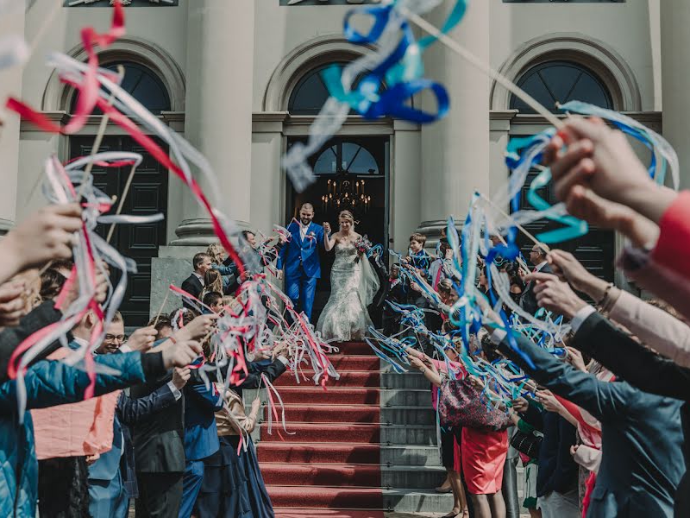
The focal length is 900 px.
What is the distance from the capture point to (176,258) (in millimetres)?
14470

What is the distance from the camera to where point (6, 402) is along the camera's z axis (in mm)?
3751

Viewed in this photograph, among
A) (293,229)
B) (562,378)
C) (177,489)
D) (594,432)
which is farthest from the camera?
(293,229)

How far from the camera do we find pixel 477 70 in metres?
15.0

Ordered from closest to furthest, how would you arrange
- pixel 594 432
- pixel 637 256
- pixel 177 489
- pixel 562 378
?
pixel 637 256 < pixel 562 378 < pixel 594 432 < pixel 177 489

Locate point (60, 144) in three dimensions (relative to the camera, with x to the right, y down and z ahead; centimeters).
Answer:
(-546, -220, 1713)

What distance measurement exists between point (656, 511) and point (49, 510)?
10.5 ft

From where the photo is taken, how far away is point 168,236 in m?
16.2

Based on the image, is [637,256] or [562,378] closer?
[637,256]

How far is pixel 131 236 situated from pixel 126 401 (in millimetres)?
10890

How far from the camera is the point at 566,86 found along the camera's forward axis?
55.4ft

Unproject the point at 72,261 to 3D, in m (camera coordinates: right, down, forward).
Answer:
(-1.45, 0.01, 4.73)

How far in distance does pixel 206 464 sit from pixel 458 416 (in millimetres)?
2309

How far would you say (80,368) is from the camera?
12.4 ft

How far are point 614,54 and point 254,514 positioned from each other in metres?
11.9

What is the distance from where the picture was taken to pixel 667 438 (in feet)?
14.7

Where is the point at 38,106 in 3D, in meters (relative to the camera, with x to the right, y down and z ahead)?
(-5.78, -2.87, 16.78)

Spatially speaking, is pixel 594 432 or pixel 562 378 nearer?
pixel 562 378

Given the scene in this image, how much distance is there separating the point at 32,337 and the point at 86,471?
79.7 inches

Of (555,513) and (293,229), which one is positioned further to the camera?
(293,229)

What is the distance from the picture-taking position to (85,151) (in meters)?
17.2

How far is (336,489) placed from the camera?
10851mm

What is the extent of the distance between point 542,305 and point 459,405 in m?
4.60
